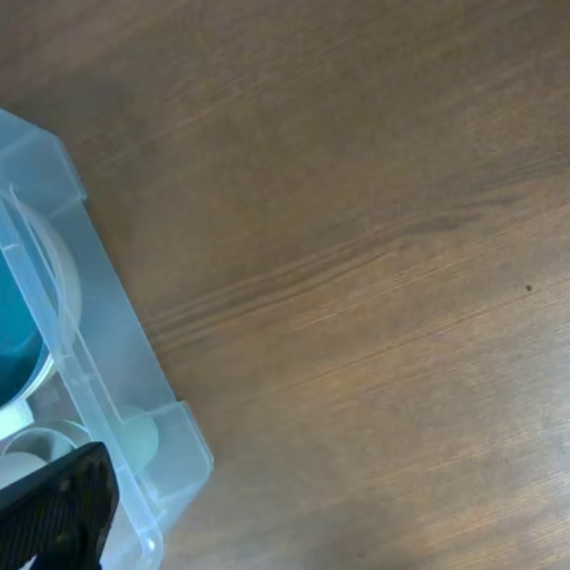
the container @ (97, 330) lateral displacement ... 21 centimeters left.
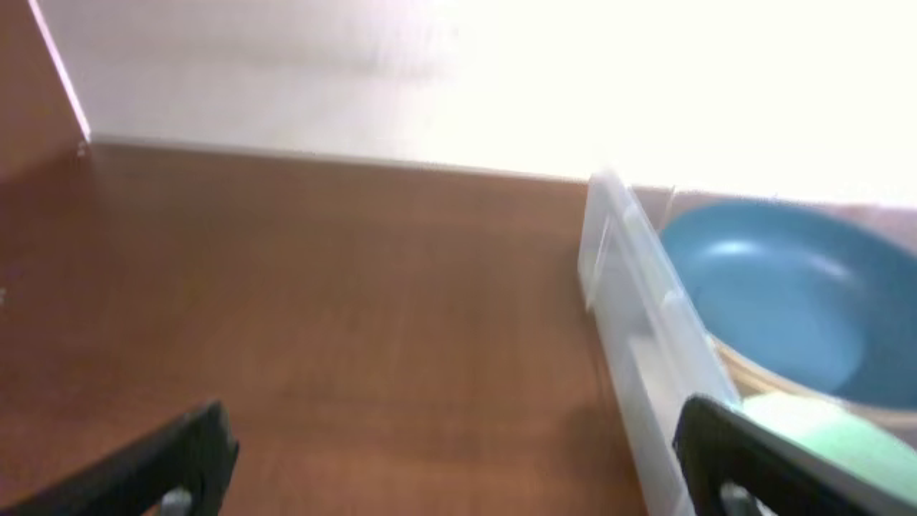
the container @ (625, 308) lateral displacement ... 12 centimeters right.
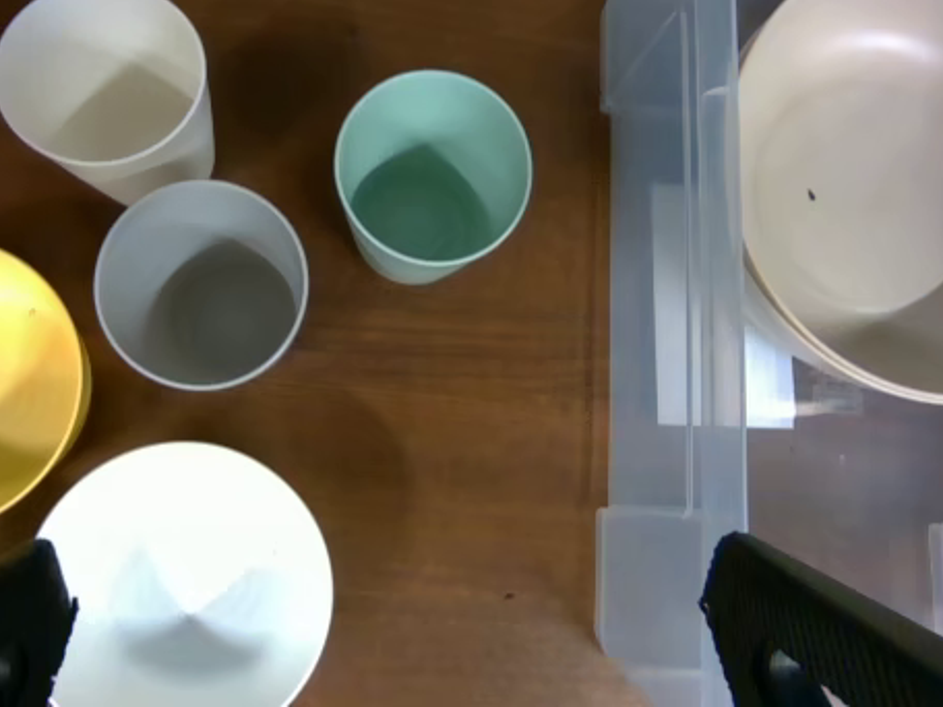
the container @ (869, 466) lateral displacement ... 24 centimeters right.
